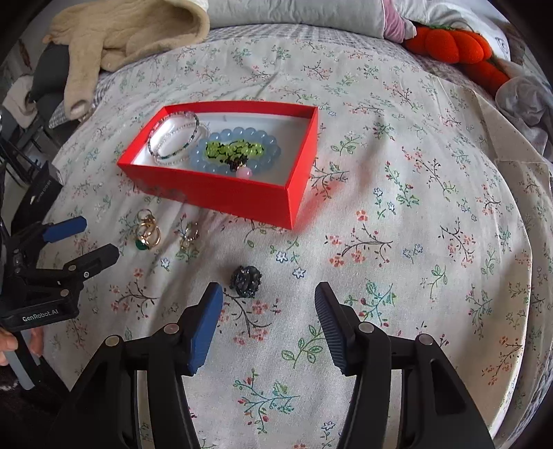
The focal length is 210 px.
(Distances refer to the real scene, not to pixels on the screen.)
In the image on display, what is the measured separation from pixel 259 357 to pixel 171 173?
0.500 ft

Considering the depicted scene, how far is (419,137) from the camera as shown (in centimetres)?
20.5

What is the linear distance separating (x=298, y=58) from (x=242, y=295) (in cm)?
41.6

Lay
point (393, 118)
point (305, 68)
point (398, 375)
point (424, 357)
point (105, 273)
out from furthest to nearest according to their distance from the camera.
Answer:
point (305, 68), point (393, 118), point (105, 273), point (398, 375), point (424, 357)

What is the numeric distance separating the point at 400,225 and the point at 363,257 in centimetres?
5.1

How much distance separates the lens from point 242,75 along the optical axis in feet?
1.070

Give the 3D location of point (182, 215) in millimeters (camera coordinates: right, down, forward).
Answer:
(-88, -18, 200)

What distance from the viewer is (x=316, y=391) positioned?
117 millimetres

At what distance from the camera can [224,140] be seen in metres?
0.174

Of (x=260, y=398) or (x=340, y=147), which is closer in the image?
(x=260, y=398)

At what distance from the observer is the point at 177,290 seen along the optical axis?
6.45 inches

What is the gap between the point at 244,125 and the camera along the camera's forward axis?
0.180m

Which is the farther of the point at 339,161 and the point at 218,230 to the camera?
the point at 339,161

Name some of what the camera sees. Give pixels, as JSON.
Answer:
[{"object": "orange plush", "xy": [460, 48]}, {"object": "black box", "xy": [41, 193]}, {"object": "beige blanket", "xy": [131, 38]}, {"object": "ring", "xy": [149, 237]}]

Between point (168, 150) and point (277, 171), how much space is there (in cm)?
12.8

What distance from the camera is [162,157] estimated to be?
7.22 inches

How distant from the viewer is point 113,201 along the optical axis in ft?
0.699

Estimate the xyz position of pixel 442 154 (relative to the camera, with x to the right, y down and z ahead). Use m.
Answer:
(0.222, -0.101, 0.192)
